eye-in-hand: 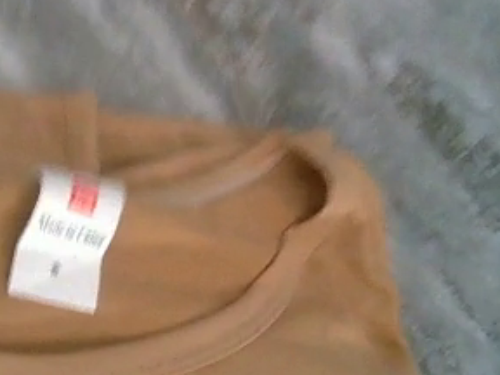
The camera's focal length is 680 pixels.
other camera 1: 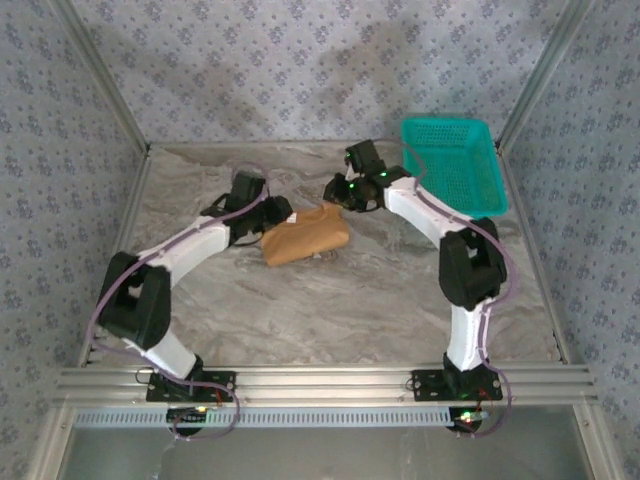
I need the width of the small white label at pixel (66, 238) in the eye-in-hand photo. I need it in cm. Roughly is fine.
About 2 cm

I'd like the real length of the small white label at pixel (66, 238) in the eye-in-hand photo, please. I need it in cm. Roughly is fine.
About 3 cm

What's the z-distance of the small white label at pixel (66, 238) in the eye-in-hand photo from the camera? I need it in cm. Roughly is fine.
About 17 cm

